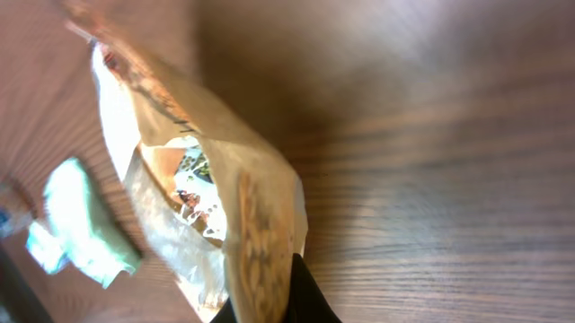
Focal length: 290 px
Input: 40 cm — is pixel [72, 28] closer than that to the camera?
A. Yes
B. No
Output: A
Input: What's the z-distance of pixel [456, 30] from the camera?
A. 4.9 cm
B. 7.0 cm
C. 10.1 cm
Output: C
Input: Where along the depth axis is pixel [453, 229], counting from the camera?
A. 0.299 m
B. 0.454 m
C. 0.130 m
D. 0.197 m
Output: C
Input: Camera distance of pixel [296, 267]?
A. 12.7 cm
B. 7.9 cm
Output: B
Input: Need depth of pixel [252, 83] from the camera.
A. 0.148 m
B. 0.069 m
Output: A
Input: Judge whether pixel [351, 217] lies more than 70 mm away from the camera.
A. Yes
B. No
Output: A
